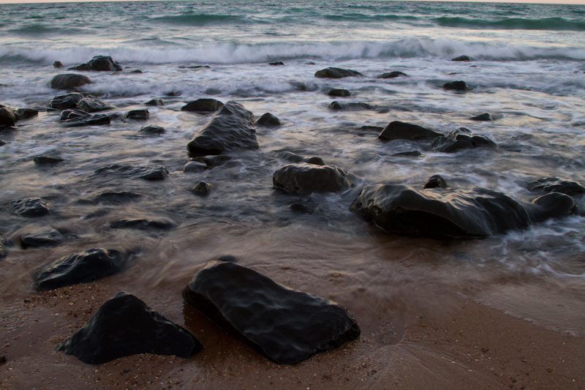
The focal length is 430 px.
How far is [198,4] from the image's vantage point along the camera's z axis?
34.3m

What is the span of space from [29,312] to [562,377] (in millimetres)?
2224

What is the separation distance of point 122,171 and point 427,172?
2704 millimetres

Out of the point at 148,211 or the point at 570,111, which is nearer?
the point at 148,211

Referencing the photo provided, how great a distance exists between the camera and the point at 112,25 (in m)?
20.4

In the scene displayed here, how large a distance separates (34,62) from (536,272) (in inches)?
550

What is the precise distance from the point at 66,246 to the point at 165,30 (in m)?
18.2

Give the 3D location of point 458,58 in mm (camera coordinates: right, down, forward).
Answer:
(5122, -4207, 13328)

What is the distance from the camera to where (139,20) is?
22.2 meters

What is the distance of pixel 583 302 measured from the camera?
2072 millimetres

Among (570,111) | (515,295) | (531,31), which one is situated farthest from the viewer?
(531,31)

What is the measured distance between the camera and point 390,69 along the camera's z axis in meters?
11.2

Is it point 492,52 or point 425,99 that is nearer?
point 425,99

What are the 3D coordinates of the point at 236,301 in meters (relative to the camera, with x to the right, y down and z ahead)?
(-0.24, 0.45, 1.83)

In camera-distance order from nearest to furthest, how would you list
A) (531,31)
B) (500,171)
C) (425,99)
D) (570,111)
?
(500,171), (570,111), (425,99), (531,31)

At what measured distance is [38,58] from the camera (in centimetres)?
1259

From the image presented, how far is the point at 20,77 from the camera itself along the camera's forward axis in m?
9.61

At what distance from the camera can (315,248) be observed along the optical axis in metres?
2.58

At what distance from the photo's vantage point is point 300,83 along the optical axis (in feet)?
28.7

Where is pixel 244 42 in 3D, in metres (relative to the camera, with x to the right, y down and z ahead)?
(-1.62, -5.16, 14.62)

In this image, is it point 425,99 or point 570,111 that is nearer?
point 570,111

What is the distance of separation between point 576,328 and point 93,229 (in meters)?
2.69

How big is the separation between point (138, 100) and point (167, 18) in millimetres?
16865
